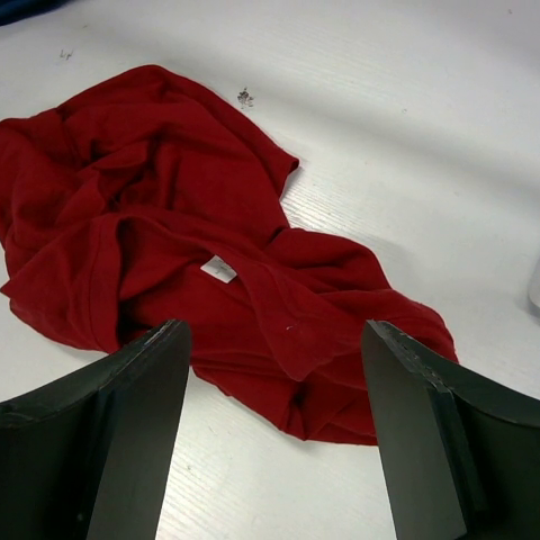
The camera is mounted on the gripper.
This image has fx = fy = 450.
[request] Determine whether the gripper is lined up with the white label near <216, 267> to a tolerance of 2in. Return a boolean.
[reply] False
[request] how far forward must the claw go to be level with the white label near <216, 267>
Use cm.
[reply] 12.0cm
